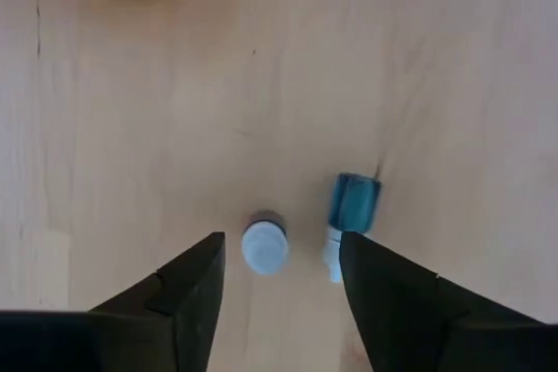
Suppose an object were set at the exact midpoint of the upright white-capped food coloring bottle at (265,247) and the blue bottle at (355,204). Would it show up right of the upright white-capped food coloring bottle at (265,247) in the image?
yes
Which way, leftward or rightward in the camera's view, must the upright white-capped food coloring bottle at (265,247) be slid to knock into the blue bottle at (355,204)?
rightward
